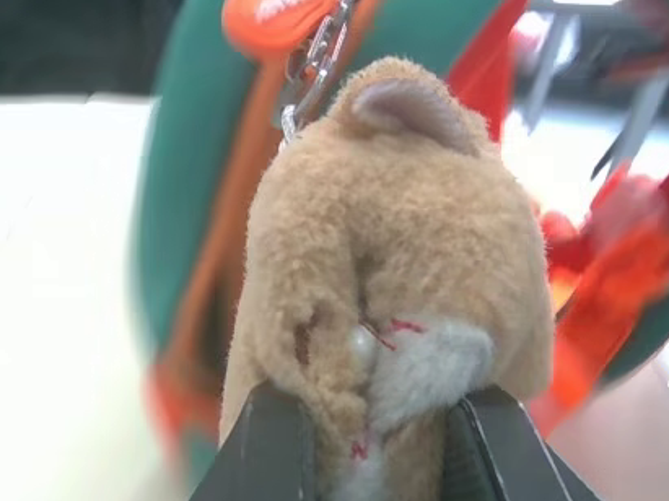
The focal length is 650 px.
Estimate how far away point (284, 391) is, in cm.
7.9
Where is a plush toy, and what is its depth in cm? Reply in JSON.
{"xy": [399, 274], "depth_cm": 8.1}
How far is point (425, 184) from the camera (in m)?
0.084
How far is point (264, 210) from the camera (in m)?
0.087
